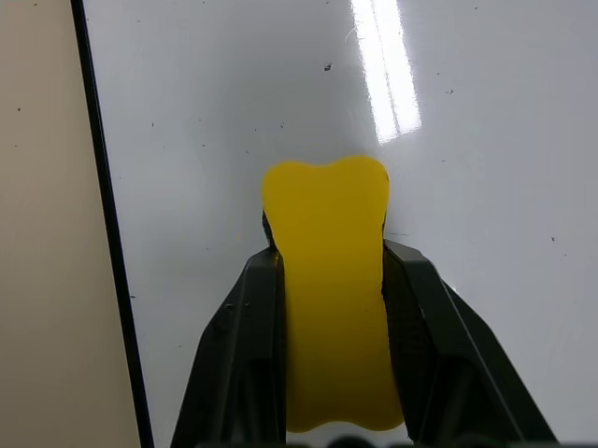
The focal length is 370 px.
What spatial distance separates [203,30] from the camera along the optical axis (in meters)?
0.121

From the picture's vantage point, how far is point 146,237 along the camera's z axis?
0.392ft

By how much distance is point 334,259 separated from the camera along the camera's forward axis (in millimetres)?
84

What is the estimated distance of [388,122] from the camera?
0.120m

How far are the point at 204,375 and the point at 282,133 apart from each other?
0.265 feet

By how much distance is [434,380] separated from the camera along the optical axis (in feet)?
0.205

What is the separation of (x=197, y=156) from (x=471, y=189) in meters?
0.089

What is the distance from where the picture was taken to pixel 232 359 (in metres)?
0.062

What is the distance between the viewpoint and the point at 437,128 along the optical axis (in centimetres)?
11.9

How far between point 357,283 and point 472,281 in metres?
0.056

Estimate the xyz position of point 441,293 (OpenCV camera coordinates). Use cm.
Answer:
(2.8, 1.3, 6.9)

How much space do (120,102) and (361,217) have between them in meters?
0.090

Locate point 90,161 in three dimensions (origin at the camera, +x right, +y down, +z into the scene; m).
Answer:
(-0.067, -0.020, 0.119)

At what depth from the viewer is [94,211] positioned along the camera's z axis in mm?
119

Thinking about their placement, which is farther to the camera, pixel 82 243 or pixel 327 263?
pixel 82 243

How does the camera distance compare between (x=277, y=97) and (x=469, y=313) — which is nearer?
(x=469, y=313)

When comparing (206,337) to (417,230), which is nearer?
(206,337)

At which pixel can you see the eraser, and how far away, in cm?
[324, 233], 8.5 cm
